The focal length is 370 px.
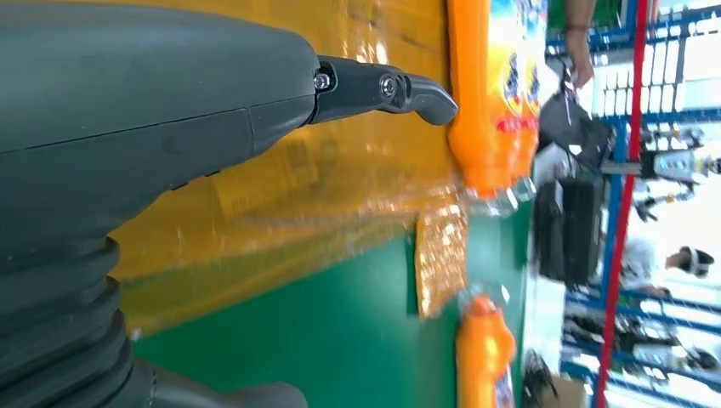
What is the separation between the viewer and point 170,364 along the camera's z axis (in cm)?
18.5

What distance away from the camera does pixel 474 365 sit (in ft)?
1.522

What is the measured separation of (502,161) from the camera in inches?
15.51
